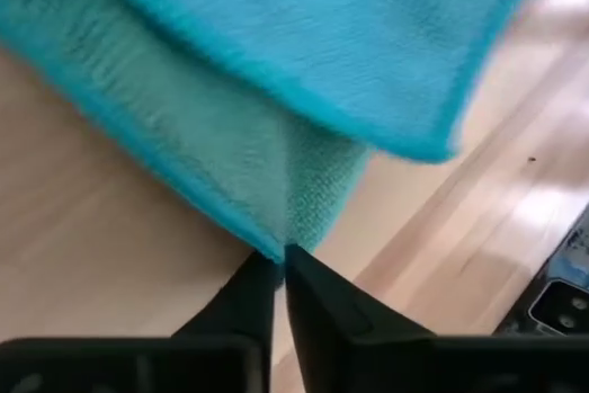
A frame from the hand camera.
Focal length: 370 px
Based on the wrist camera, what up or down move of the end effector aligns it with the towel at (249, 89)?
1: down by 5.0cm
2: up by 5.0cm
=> 2
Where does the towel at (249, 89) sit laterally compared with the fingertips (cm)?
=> left by 0.9cm
